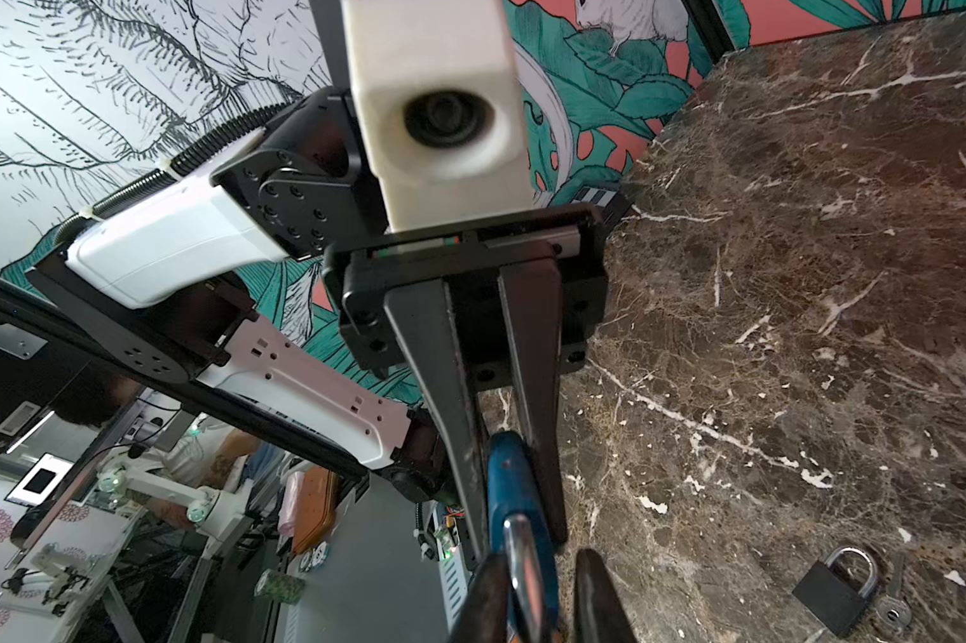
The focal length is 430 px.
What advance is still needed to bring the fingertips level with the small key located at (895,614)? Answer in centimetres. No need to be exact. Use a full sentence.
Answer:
The small key located at (895,614) lies ahead of the gripper tips, along the gripper axis, by 9 centimetres.
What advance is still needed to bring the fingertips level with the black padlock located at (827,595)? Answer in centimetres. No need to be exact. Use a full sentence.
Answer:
The black padlock located at (827,595) lies ahead of the gripper tips, along the gripper axis, by 11 centimetres.
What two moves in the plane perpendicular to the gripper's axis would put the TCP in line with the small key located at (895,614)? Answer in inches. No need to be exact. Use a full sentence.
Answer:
To center the small key located at (895,614) on the tool axis, the gripper moves 8 inches to the right and 7 inches down.
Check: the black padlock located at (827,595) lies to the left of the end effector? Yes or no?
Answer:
No.
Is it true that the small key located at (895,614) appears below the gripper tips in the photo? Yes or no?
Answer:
Yes.
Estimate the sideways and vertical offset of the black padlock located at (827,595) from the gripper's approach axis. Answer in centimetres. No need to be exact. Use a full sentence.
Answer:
To center the black padlock located at (827,595) on the tool axis, the gripper moves 19 centimetres to the right and 17 centimetres down.
